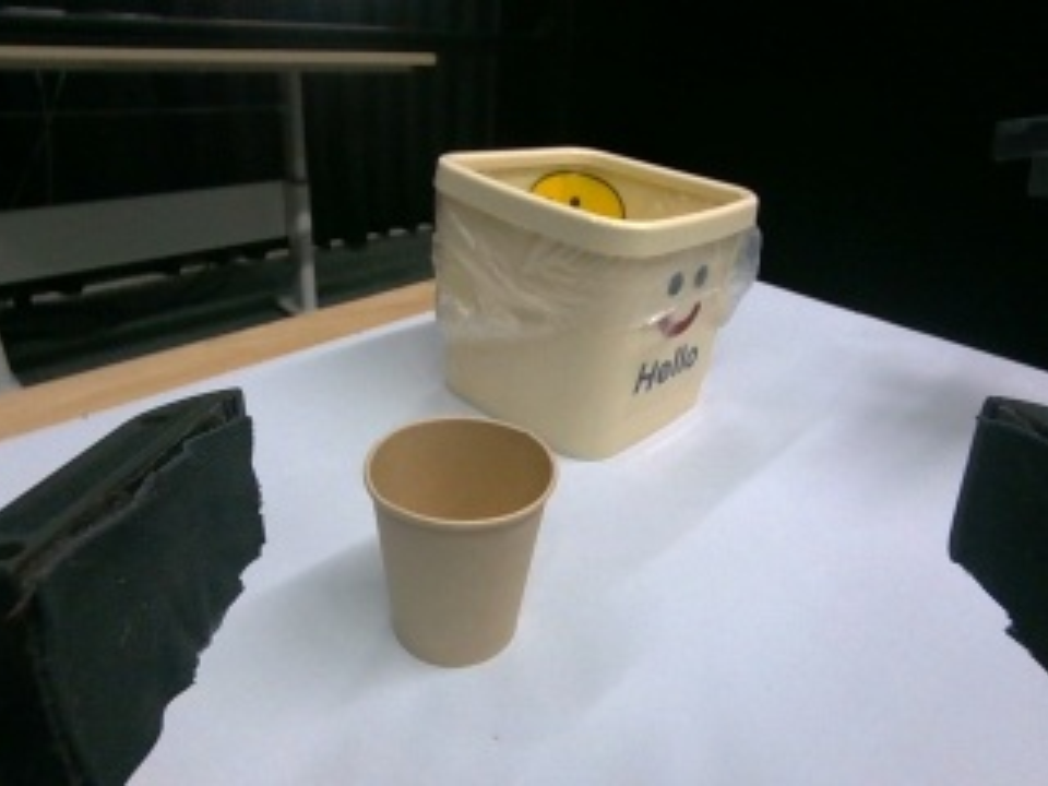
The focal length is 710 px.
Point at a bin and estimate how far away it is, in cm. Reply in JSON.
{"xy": [591, 243], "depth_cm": 36.5}
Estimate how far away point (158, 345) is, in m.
1.88
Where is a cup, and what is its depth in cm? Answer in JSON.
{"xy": [456, 469], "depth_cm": 31.2}
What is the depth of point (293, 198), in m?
1.95
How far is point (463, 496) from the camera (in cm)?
31.8
